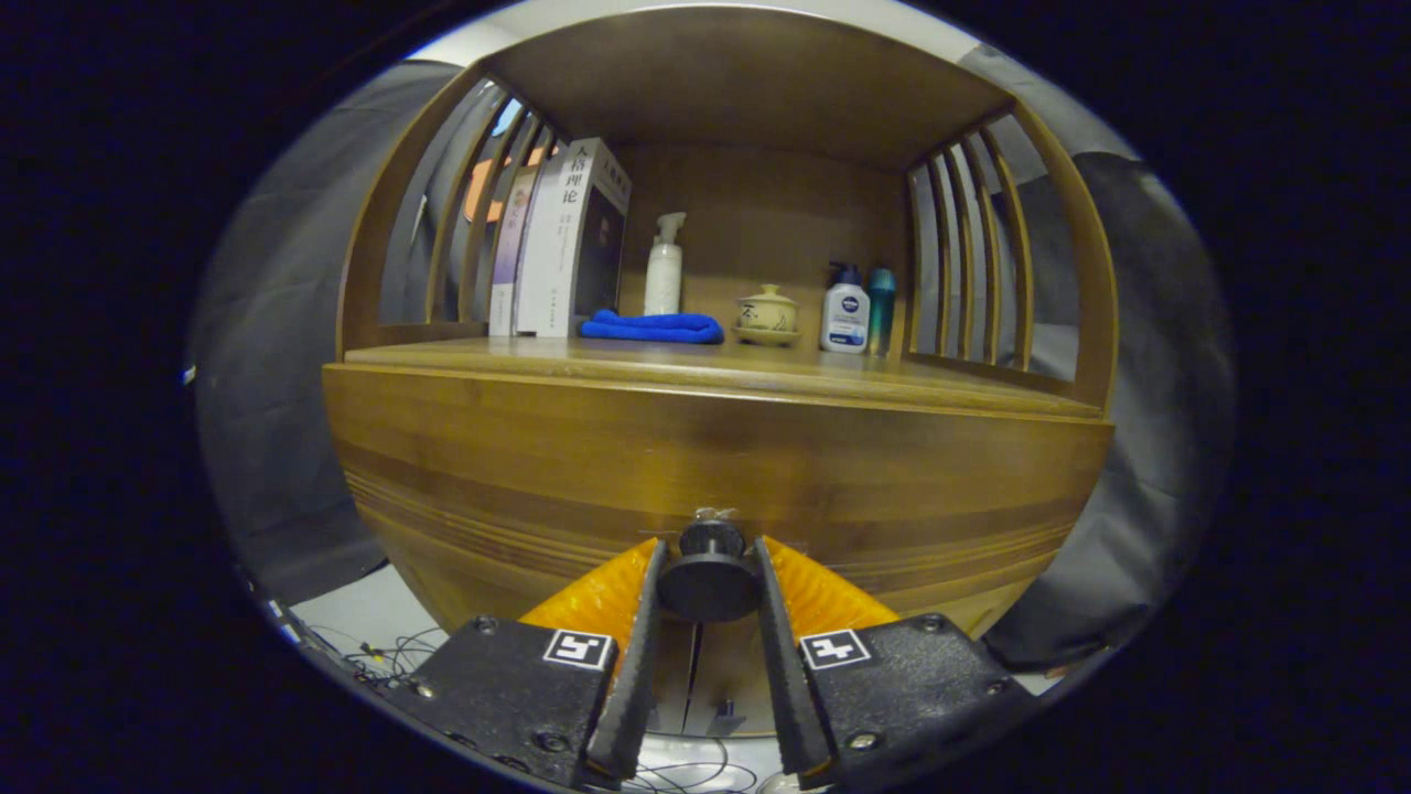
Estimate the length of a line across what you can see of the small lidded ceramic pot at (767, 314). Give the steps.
Physical size ≈ 6.8 cm
Edge pixels: (738, 313), (797, 316)
Size in pixels = √((797 − 738)² + (316 − 313)²) = 59 px
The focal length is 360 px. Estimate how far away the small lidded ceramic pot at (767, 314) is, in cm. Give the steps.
Distance from the camera = focal length × physical size ÷ size in pixels = 360 × 6.8 ÷ 59 = 41.5 cm
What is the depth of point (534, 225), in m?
0.286
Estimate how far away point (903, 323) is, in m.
0.445
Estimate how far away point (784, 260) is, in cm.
44.3
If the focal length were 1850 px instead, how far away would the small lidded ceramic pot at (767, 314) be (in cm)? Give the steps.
Distance from the camera = focal length × physical size ÷ size in pixels = 1850 × 6.8 ÷ 59 = 213.2 cm
